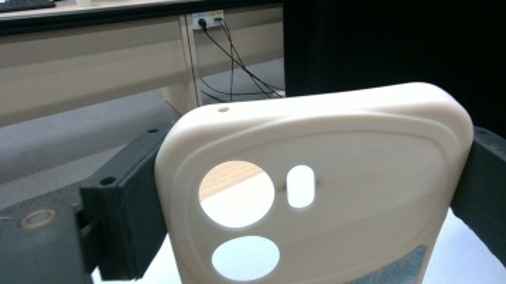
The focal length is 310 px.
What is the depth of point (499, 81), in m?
0.909
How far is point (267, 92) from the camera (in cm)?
226.0
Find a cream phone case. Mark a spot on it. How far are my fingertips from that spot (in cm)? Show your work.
Where the fingertips would meet: at (312, 135), depth ≈ 11.4 cm
Cream phone case: at (320, 185), depth ≈ 8.0 cm
Forward = object depth - fingertip depth = 8.0 - 11.4 = -3.4 cm
Right of the fingertips ≈ -0.1 cm
Down from the fingertips ≈ 1.1 cm
Straight-line distance = sqrt(forward^2 + right^2 + down^2) = sqrt((-3.4)^2 + (-0.1)^2 + 1.1^2) = 3.6 cm
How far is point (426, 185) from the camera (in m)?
0.085
